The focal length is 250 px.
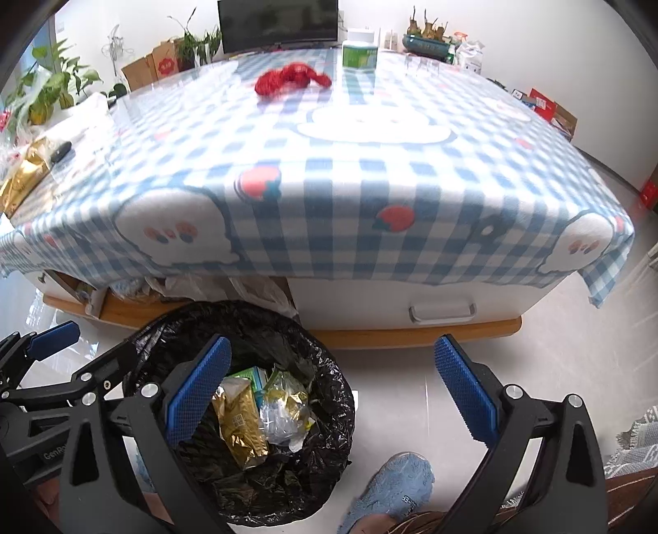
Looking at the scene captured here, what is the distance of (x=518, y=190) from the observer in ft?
0.429

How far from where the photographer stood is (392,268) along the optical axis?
0.595 ft

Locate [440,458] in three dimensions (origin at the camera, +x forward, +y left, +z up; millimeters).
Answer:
(390, -222, -405)

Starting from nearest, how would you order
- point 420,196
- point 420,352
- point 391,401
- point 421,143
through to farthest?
point 420,196
point 421,143
point 391,401
point 420,352

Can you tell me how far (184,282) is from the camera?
1.156ft

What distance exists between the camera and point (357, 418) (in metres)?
0.447

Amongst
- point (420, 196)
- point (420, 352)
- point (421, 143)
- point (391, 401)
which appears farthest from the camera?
point (420, 352)

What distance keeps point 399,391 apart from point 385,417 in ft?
0.211

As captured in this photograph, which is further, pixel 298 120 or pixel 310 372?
pixel 310 372

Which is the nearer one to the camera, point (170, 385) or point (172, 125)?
point (170, 385)

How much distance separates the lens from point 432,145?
0.502 ft

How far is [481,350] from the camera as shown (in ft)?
1.733

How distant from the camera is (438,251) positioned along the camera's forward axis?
0.162m

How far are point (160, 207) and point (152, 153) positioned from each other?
78mm

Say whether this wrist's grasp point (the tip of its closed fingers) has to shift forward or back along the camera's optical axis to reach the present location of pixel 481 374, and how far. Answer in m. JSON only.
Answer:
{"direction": "back", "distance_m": 0.054}

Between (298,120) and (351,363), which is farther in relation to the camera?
(351,363)

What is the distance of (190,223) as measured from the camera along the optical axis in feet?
0.463

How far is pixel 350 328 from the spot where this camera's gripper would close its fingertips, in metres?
0.253

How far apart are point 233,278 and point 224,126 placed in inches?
7.74

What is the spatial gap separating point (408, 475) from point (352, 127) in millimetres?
530

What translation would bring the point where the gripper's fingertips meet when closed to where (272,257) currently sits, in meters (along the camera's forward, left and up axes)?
(0.042, 0.044, 0.043)

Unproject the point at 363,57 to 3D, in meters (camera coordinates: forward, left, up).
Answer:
(0.256, -0.038, 0.286)

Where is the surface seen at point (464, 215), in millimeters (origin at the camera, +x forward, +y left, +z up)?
(135, -76, 31)

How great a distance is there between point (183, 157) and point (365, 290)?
0.225m

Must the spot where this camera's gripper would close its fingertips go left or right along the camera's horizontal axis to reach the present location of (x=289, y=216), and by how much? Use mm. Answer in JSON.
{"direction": "left", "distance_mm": 27}

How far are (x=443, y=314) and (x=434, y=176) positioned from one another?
248 mm

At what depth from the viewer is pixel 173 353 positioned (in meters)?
0.286
